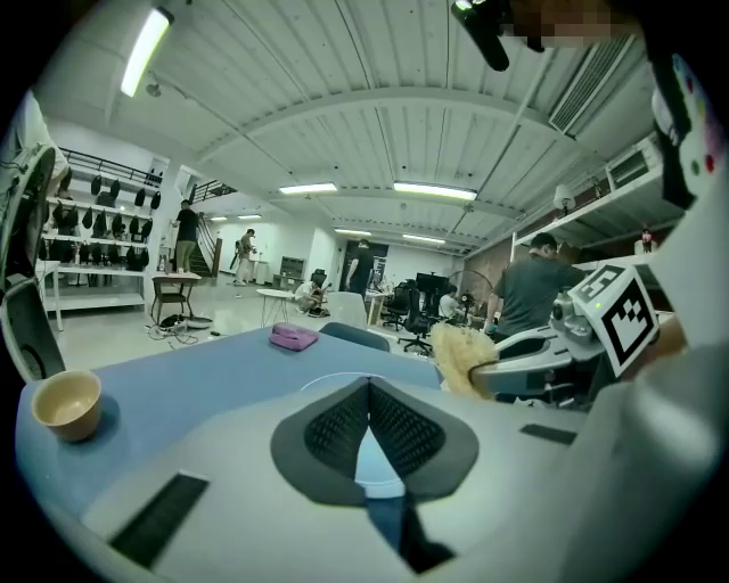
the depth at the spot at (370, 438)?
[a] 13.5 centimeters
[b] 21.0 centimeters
[b] 21.0 centimeters

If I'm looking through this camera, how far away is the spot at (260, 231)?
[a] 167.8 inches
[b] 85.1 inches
[a] 167.8 inches

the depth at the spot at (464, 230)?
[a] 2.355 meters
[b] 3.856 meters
[b] 3.856 meters

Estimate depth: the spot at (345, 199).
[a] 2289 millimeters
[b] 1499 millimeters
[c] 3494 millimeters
[c] 3494 millimeters

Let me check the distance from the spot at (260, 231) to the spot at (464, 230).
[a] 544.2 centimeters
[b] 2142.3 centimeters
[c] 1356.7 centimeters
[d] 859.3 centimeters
[a] 544.2 centimeters

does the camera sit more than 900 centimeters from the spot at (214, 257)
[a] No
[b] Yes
[a] No

